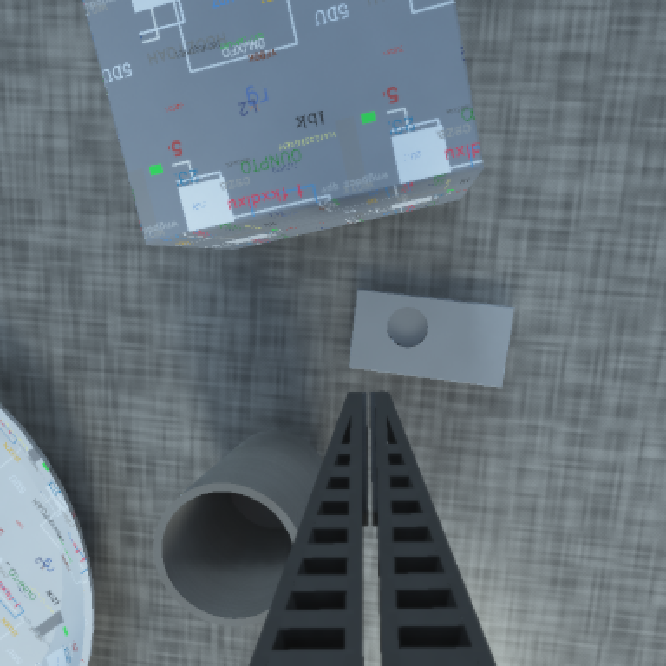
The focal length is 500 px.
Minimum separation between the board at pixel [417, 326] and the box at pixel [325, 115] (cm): 2.9 cm
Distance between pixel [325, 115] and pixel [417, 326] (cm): 10.8 cm
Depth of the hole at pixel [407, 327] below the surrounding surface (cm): 0.4 cm
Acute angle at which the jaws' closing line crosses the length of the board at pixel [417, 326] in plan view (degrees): 7°
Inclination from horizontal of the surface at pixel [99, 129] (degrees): 0°
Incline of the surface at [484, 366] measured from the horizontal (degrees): 0°
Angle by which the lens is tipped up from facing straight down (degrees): 13°
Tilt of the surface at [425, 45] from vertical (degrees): 90°
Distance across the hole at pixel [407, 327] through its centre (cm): 1.8 cm
